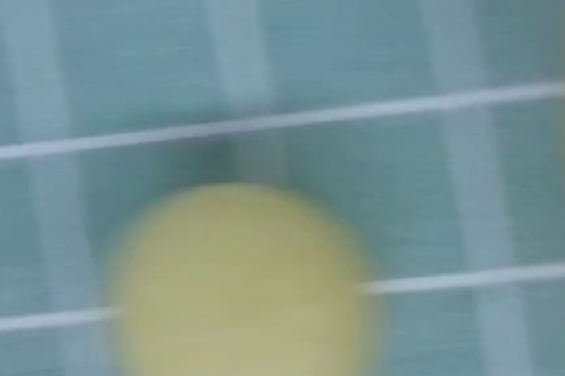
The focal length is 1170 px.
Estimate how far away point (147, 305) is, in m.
0.232
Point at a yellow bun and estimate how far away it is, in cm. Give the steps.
Location: (248, 353)
Edge pixels: (118, 325), (370, 307)
Size in pixels = √((370 - 118)² + (325 - 307)²) = 253 px
Actual size ≈ 5.0 cm
Distance = focal length × actual size / size in pixels = 1170 × 5.0 / 253 = 23.1 cm
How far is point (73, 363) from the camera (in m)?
0.265
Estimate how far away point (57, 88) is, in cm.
26.6
